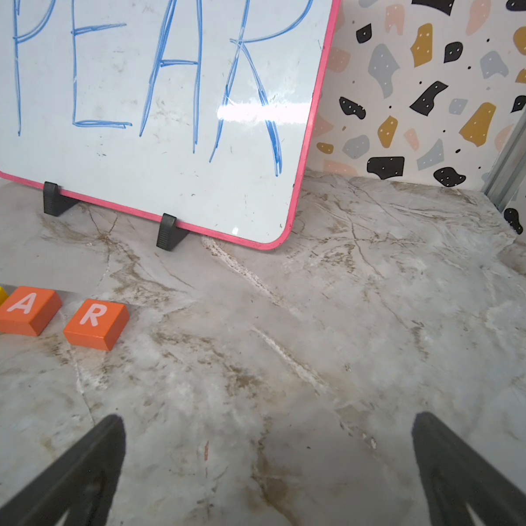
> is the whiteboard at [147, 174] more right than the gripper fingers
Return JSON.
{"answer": false}
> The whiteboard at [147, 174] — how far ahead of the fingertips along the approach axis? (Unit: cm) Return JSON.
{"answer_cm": 22.6}
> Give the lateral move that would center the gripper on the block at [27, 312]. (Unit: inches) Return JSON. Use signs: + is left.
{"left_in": 6.8}
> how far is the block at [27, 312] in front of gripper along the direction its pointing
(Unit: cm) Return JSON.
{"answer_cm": 10.8}
